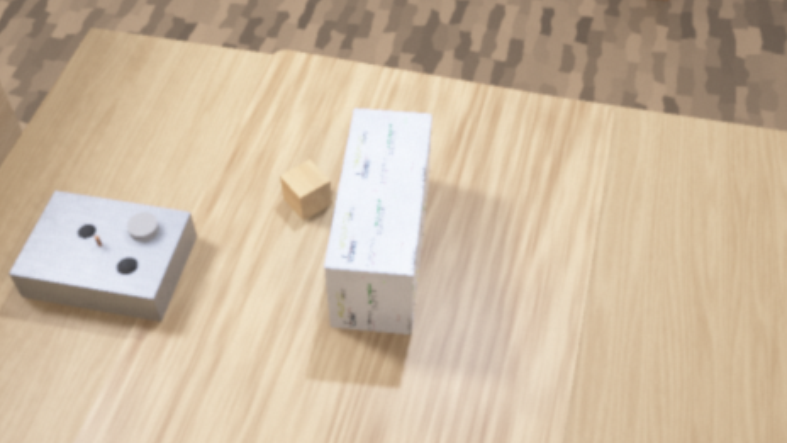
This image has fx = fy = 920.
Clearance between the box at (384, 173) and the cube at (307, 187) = 1.7 cm
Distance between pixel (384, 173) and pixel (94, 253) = 23.7 cm
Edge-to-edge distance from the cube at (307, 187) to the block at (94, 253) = 8.0 cm
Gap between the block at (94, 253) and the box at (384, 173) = 12.5 cm
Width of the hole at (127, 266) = 1.8 cm
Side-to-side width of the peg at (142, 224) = 2.4 cm
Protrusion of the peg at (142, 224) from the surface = 0.8 cm
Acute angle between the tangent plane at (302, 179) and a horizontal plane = 0°
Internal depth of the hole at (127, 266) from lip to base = 1.5 cm
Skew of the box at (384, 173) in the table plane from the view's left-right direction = 84°
